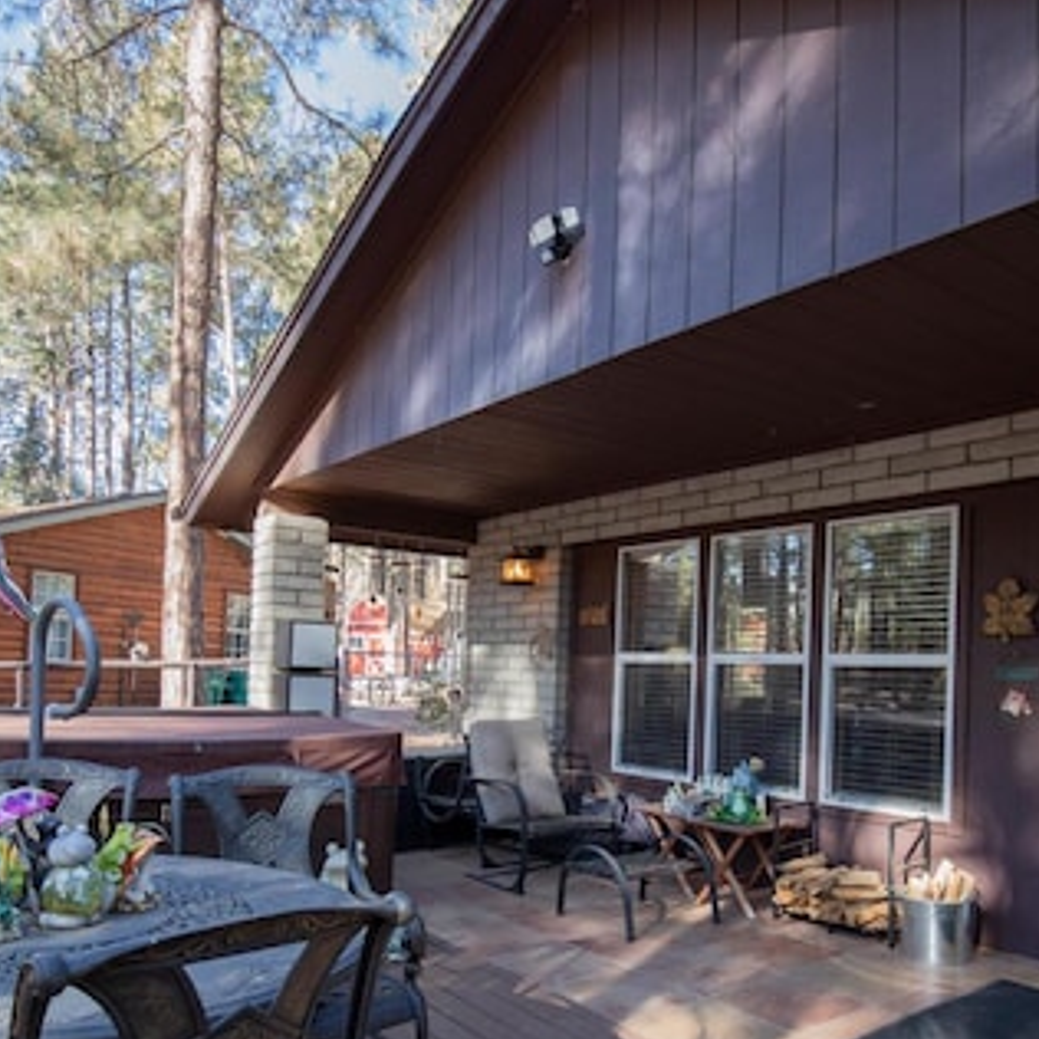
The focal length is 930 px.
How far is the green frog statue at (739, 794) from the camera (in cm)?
461.7
